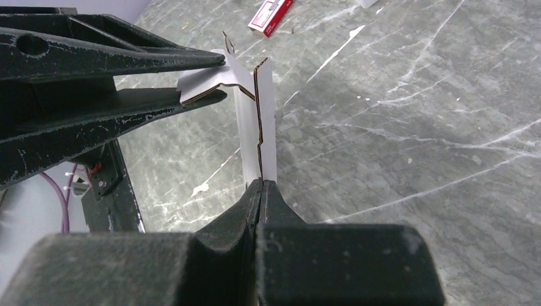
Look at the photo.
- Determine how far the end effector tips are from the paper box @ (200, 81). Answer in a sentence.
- The paper box @ (200, 81) is located 7.0 centimeters from the end effector's fingertips.
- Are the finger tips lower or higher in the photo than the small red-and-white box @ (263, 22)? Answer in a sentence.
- In the photo, the finger tips appear lower than the small red-and-white box @ (263, 22).
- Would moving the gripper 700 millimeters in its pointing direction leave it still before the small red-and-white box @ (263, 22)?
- No.
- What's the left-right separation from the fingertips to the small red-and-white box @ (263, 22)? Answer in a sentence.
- Compared with the fingertips, the small red-and-white box @ (263, 22) sits off to the side by 1.3 centimeters left.
